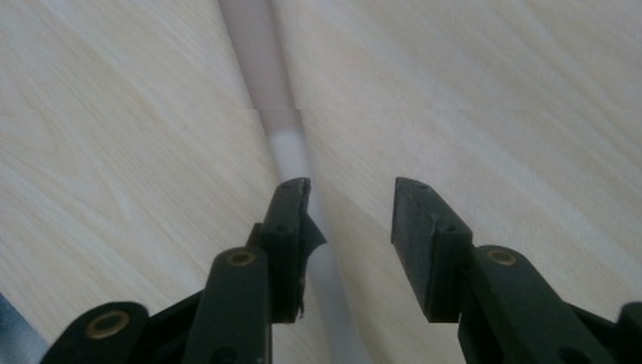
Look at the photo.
Estimate the camera's range to the handle at (261, 69). Answer in inches. Roughly is fine.
Answer: ~6 in
Tell me the distance from the viewpoint to point (615, 90). Answer in inches. Roughly is fine.
Answer: ~6 in
What distance is point (149, 150) from the camera at (inches)? Roughly is fine.
Answer: ~6 in
Is point (123, 320) or is point (458, 26) the farther one from the camera?
Answer: Point (458, 26)
